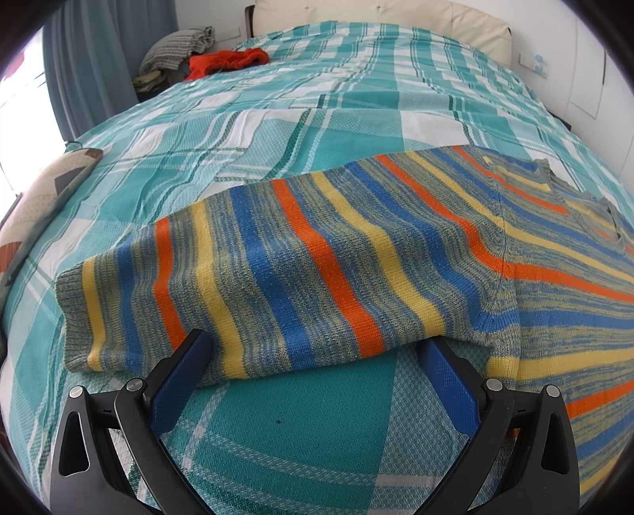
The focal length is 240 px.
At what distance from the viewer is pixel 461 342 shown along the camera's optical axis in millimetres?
86

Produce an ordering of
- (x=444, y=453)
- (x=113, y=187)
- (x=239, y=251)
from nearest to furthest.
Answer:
(x=444, y=453) → (x=239, y=251) → (x=113, y=187)

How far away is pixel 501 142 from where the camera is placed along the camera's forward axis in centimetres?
19.2

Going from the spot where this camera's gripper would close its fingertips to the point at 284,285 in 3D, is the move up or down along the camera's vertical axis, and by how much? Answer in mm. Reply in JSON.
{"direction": "up", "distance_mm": 26}

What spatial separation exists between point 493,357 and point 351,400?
6.2cm

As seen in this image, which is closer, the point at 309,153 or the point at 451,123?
the point at 309,153

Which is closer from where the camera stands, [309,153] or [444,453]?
[444,453]

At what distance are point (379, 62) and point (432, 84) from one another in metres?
0.39

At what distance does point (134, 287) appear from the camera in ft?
0.34

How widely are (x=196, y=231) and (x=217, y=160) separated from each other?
0.09 metres

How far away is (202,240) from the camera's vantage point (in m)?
0.12

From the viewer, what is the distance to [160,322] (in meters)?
0.10

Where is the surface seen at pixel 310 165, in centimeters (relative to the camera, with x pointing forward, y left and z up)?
(16.4, 0.3, 6.9)

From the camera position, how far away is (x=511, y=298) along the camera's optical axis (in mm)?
87

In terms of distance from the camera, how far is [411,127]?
0.20 m

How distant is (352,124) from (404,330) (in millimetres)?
189

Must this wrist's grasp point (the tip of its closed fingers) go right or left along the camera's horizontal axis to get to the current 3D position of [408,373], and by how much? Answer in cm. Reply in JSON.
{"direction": "right", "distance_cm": 3.6}

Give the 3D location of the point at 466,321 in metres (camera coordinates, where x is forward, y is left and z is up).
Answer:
(0.087, -0.064, -0.025)

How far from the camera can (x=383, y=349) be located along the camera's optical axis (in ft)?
0.28

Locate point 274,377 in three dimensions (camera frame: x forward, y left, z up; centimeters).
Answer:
(8.5, 1.5, -4.3)

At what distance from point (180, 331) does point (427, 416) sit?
0.11 meters

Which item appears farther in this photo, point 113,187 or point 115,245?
point 113,187

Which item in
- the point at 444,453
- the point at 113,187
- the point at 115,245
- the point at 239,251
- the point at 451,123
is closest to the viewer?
the point at 444,453

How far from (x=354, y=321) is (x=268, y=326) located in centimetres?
3.3

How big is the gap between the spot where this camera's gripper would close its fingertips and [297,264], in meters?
0.05

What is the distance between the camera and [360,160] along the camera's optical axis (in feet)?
0.53

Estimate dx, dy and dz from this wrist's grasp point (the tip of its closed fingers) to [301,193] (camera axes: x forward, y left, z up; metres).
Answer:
(0.005, 0.007, 0.074)
